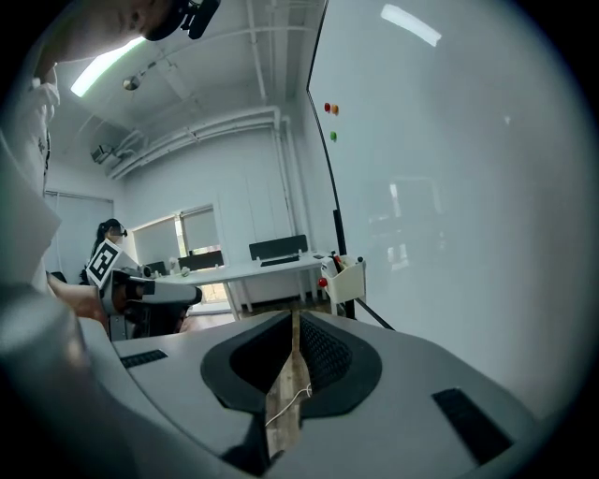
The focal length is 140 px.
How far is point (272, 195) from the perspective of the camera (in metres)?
2.061

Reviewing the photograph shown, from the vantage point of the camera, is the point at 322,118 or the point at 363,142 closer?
the point at 363,142

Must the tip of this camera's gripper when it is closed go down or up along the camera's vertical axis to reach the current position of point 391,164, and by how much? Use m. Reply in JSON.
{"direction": "up", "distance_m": 0.186}

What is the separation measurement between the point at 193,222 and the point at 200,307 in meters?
1.545

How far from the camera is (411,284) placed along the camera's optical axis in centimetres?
20.8

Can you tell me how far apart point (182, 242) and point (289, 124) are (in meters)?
2.689

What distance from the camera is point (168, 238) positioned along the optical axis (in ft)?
6.754

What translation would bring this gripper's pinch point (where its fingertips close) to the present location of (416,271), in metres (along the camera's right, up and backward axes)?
(0.209, -0.002, -0.090)

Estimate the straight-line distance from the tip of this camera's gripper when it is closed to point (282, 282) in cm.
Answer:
210.9

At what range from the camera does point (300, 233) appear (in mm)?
2121

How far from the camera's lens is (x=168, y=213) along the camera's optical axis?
1.958 meters

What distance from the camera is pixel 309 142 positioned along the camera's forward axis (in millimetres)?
1827

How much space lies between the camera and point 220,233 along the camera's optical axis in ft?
6.641

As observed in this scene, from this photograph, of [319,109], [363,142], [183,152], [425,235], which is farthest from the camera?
[183,152]

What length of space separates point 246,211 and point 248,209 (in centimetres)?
5.1

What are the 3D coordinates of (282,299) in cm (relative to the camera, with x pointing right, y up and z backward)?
(-24.6, -95.9, -213.5)

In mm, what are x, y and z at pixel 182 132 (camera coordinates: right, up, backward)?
(-1706, 1600, -1435)

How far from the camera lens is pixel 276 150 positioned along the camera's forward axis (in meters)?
1.997

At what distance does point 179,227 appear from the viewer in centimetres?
207.2

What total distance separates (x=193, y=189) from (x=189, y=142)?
0.796 metres

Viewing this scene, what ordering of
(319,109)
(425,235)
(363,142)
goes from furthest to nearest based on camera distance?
(319,109), (363,142), (425,235)

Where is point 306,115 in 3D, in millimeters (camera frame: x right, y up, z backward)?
(127, 1784, -1635)

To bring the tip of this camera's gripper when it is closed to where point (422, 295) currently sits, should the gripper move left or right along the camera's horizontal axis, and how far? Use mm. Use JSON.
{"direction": "right", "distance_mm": 217}

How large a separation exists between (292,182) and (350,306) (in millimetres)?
1923

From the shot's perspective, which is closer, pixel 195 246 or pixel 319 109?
pixel 319 109

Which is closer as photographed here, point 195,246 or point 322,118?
point 322,118

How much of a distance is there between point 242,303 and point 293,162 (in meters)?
2.340
